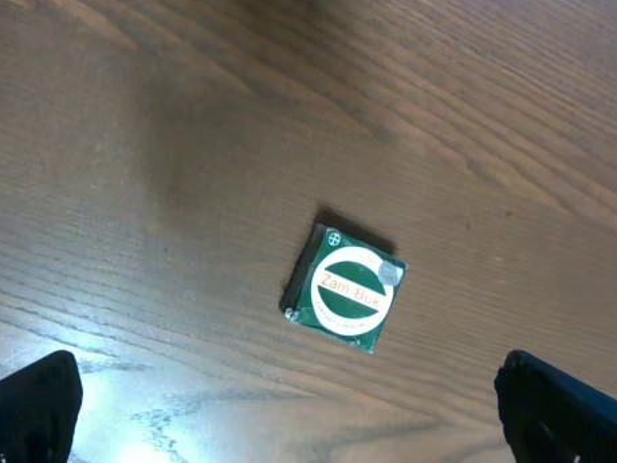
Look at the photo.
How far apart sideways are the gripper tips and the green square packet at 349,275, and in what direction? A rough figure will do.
For the green square packet at 349,275: 4 cm to the right.
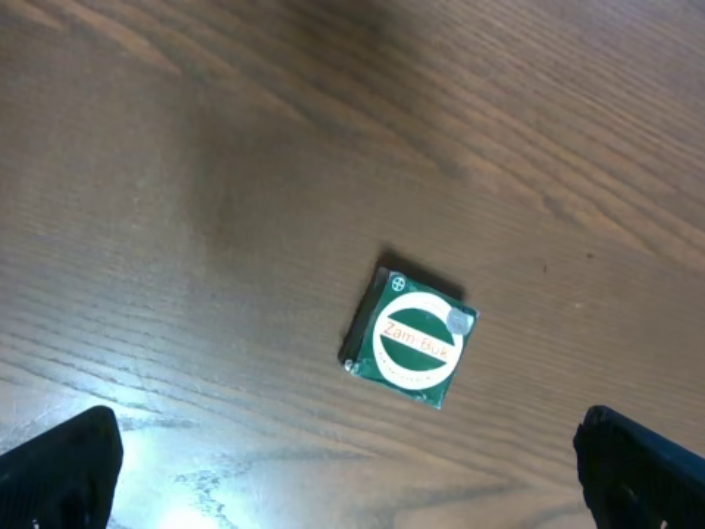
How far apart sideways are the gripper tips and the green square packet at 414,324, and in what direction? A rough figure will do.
For the green square packet at 414,324: 4 cm to the right.
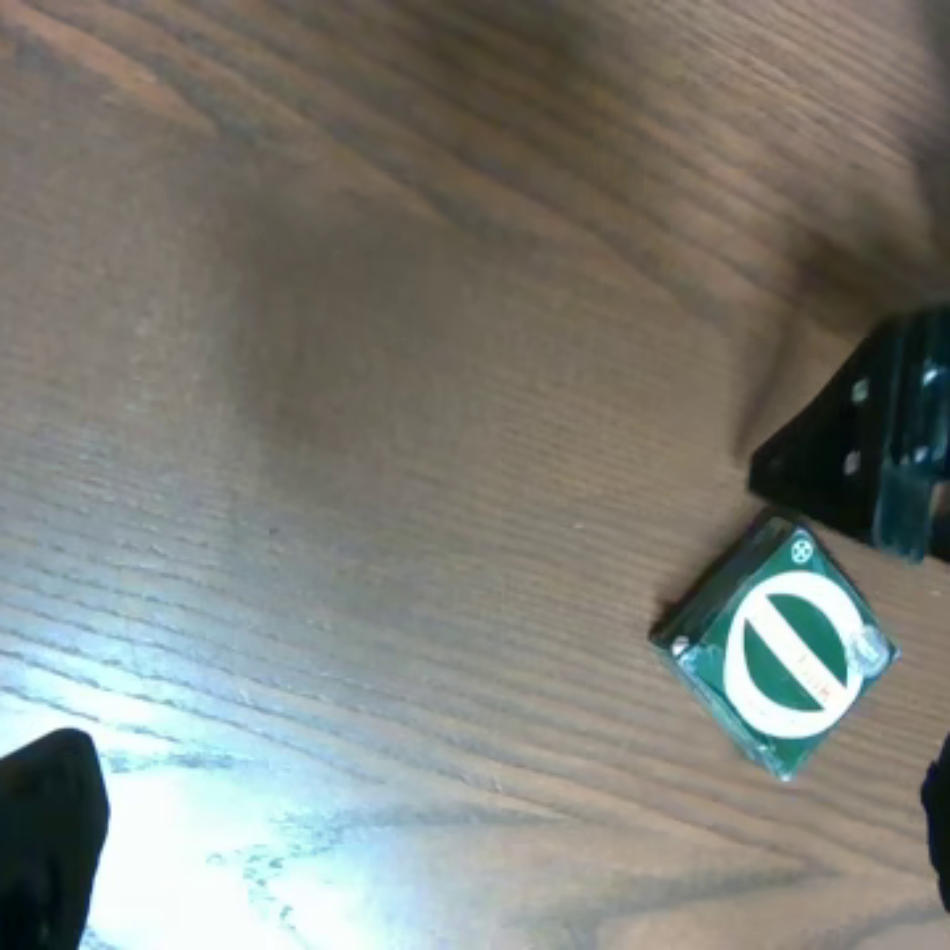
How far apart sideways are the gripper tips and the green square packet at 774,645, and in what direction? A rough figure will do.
For the green square packet at 774,645: 9 cm to the right.
